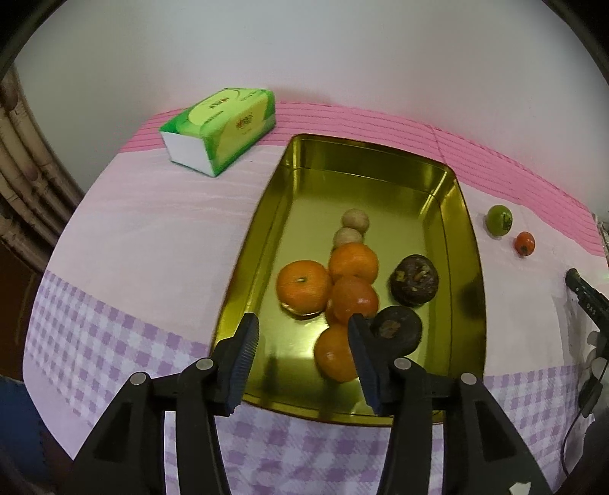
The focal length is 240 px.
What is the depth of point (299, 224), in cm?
22.1
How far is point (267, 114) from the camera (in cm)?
27.6
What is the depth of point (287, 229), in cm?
21.8
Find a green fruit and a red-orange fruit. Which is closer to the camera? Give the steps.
Green fruit: at (499, 220), depth: about 20.0 cm
Red-orange fruit: at (354, 299), depth: about 14.9 cm
Depths: 14.9 < 20.0
Closer: red-orange fruit
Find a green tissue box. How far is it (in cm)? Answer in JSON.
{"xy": [221, 130], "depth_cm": 22.2}
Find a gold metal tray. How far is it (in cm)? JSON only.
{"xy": [468, 244], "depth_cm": 16.5}
